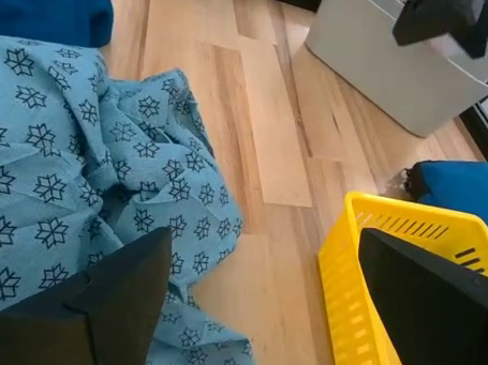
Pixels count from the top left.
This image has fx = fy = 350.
Q: Measure the gap from the fingertips to the yellow basket at (446, 231). Measure in metres. A rough figure will do. Leave out the unit.
A: 0.18
